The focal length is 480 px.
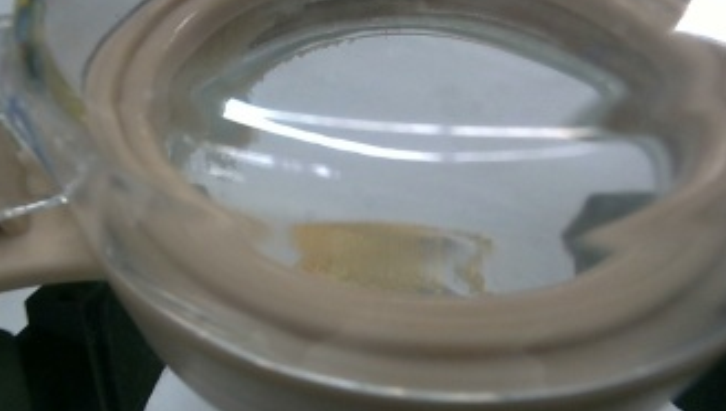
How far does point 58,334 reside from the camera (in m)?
0.063

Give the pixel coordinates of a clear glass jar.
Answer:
[384,211]

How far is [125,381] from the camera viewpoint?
0.069 metres

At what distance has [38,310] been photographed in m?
0.061

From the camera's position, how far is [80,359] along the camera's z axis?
0.064 metres

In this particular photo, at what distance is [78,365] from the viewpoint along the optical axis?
0.211 feet
